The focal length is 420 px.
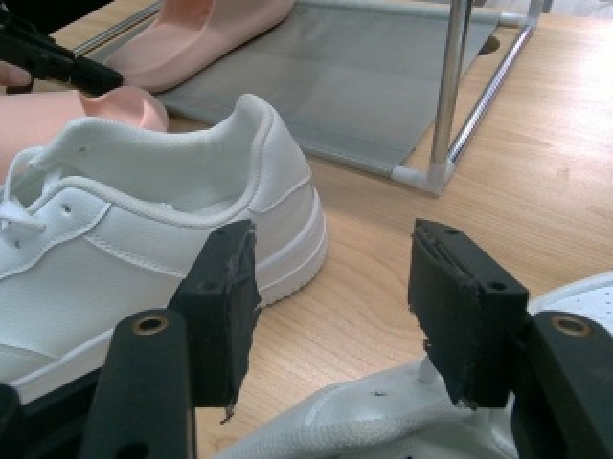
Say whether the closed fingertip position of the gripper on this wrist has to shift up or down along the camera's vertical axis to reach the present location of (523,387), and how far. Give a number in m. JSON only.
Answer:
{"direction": "down", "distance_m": 0.018}

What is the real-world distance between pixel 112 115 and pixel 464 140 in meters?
0.285

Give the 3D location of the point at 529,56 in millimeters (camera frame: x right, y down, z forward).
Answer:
(202, -157, 379)

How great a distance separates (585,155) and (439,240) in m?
0.260

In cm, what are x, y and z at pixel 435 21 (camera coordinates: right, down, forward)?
(13.5, -21.7, 43.4)

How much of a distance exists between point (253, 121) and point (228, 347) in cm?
15.1

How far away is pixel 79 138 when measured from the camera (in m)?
0.201

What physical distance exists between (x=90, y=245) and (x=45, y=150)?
6.2cm

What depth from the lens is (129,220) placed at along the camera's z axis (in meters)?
0.175

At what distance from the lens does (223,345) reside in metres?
0.075

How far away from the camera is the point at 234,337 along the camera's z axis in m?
0.078

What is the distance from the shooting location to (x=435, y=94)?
351 mm

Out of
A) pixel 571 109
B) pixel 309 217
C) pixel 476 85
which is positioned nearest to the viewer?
pixel 309 217

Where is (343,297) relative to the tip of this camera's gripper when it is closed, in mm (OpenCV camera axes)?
(15, 30, 126)

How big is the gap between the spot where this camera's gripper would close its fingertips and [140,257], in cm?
10.6

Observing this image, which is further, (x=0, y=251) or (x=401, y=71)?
(x=401, y=71)

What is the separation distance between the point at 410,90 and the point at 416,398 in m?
0.313

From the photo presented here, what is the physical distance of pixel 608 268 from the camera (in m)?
0.231

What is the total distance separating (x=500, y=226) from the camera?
25.8cm

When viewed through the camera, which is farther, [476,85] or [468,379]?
[476,85]

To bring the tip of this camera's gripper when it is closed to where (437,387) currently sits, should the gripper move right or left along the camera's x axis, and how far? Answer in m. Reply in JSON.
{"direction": "right", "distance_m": 0.024}

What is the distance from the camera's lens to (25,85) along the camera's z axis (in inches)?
13.10

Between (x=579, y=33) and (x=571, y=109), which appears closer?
(x=571, y=109)

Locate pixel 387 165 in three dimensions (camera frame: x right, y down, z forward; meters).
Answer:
(0.057, -0.045, 0.294)

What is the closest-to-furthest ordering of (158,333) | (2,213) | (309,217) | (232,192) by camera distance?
(158,333) < (2,213) < (309,217) < (232,192)

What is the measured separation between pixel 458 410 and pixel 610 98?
1.134 feet

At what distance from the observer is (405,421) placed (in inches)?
3.64
